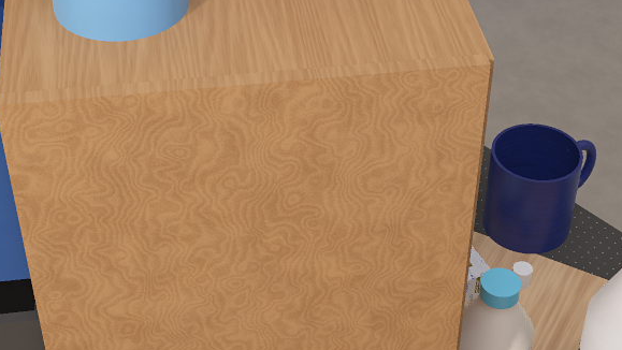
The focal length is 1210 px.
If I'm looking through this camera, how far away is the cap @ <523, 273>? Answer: ~1108 mm.
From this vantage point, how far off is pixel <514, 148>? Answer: ~1170 mm.
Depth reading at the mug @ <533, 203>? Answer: ~1109 mm.
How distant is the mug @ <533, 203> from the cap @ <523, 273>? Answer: ~65 mm.
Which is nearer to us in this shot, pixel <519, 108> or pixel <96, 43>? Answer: Pixel <96, 43>.
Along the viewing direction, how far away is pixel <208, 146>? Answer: ~658 mm.
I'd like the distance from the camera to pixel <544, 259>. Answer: ~1147 mm.
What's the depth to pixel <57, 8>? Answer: ~670 mm.
